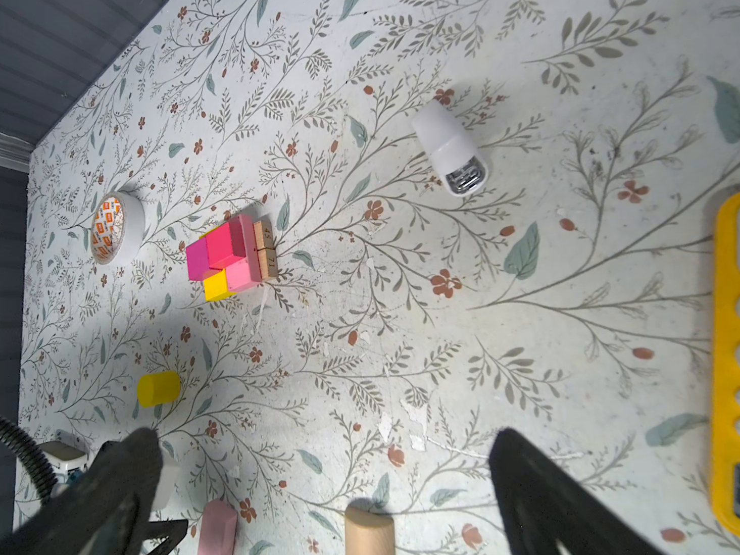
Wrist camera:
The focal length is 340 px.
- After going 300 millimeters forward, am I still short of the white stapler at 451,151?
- no
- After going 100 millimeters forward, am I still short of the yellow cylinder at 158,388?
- yes
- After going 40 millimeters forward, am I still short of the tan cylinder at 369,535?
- yes
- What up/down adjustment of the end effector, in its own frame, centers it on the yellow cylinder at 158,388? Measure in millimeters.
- down 182 millimeters
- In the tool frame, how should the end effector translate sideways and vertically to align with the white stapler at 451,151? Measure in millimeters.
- right 73 millimeters / up 49 millimeters
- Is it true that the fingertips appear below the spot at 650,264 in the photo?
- yes
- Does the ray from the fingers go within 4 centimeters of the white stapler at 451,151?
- no
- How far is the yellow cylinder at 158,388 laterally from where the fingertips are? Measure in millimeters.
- left 167 millimeters
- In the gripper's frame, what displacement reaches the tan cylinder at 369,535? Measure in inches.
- right 1.2 inches / down 6.6 inches / forward 2.3 inches
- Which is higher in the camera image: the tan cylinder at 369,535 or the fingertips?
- the fingertips
